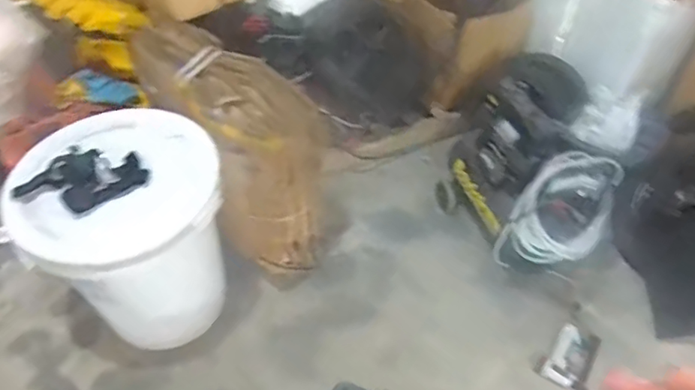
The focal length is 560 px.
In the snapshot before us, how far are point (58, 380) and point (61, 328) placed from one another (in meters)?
0.157

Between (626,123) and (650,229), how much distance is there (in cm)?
37.9

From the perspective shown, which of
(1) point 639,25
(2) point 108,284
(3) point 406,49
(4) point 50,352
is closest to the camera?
(2) point 108,284

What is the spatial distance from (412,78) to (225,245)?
958mm

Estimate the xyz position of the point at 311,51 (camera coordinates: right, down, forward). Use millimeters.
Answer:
(-116, -470, 1826)

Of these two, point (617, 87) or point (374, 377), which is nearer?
point (374, 377)

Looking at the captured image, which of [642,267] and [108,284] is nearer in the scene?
[108,284]

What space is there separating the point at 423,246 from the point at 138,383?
2.848 ft

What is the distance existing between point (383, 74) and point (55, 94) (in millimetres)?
1062

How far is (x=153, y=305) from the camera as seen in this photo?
4.292ft

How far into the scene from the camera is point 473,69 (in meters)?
2.024

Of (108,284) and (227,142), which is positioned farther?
(227,142)

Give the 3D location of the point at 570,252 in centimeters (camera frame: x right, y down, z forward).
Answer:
(61.3, 15.8, 153.4)

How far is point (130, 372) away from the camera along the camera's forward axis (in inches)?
58.28

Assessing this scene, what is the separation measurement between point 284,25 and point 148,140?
66.9cm

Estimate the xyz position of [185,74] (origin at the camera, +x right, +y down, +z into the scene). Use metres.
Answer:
(-0.434, -0.323, 1.499)

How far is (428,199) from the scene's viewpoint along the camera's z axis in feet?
5.944

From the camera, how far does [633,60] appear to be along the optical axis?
1.770 m

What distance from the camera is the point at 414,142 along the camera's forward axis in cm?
196.1

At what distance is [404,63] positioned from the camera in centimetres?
196.5

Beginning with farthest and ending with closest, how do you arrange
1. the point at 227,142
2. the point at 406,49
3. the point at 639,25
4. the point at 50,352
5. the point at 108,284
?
the point at 406,49 > the point at 639,25 > the point at 50,352 > the point at 227,142 > the point at 108,284

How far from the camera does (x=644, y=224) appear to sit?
1828mm

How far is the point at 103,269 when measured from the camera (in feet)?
3.789
